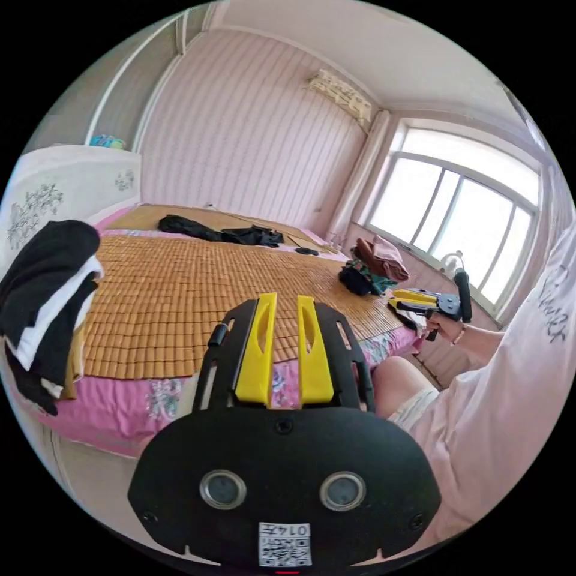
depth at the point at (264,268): 1.10 meters.
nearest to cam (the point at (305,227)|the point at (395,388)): The point at (395,388).
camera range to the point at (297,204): 2.66 meters.
